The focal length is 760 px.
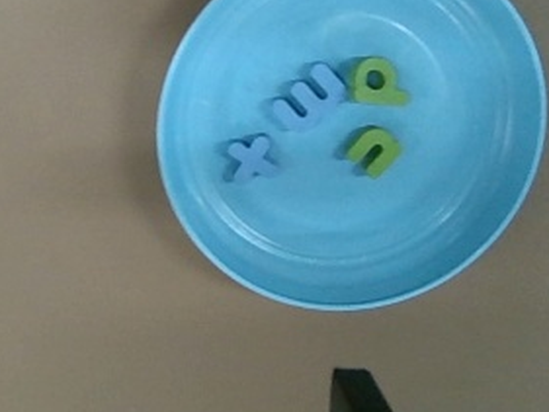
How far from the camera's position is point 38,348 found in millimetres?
440

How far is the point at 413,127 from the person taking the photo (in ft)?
1.389

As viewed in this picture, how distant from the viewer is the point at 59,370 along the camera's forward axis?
44.7 cm

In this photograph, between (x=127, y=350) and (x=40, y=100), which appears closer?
(x=40, y=100)

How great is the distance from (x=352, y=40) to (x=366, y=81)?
0.075ft

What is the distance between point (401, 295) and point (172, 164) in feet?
0.470

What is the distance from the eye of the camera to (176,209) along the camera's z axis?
1.294 ft

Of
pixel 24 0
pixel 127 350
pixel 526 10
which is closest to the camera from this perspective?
pixel 24 0

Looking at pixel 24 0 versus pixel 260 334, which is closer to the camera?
pixel 24 0

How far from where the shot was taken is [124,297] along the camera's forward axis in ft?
1.434

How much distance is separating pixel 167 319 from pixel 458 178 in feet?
0.596

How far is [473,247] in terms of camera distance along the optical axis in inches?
16.93

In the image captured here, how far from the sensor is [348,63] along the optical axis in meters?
0.405

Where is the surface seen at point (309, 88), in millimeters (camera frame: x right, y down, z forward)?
(17, -62, 399)

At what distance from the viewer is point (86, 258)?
425 millimetres

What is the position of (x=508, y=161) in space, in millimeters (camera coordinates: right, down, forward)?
(122, -25, 424)

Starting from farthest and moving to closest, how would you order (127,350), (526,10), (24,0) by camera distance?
(127,350), (526,10), (24,0)

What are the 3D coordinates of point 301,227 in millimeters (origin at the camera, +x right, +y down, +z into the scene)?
(14, 11, 432)

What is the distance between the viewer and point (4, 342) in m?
0.435

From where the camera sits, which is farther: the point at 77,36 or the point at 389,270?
the point at 389,270

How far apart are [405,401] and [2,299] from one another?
0.818 feet

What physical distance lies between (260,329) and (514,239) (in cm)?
15.4

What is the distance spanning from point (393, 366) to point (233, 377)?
0.315ft
